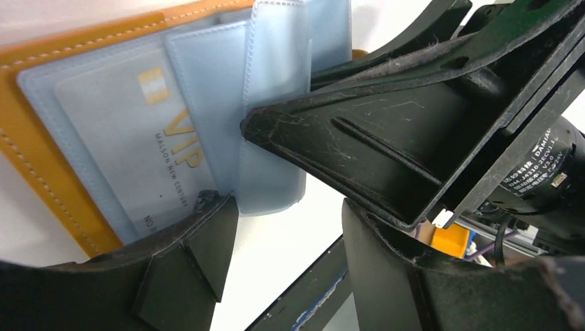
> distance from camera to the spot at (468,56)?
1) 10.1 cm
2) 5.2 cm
1
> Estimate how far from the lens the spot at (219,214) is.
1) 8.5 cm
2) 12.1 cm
2
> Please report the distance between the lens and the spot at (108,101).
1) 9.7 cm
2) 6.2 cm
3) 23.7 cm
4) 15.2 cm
1
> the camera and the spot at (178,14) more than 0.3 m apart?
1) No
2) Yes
1
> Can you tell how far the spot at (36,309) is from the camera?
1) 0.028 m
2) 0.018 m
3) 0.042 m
3
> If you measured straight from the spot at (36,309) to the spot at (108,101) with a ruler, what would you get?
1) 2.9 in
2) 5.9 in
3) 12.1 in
1
